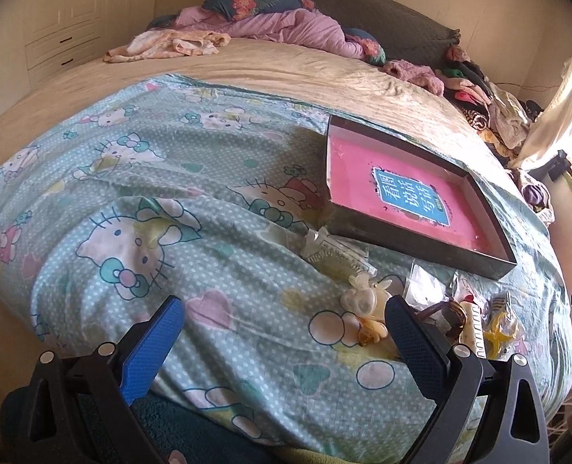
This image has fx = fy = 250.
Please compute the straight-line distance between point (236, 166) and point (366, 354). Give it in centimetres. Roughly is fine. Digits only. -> 24
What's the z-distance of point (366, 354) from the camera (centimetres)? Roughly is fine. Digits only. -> 18
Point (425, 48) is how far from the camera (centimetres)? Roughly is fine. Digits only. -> 130
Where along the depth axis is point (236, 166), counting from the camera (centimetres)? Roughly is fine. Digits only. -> 28
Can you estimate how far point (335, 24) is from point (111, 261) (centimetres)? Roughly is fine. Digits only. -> 162
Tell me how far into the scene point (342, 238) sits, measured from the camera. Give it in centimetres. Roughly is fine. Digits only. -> 23
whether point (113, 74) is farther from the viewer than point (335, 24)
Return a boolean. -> false
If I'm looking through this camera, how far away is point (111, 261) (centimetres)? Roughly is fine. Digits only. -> 18
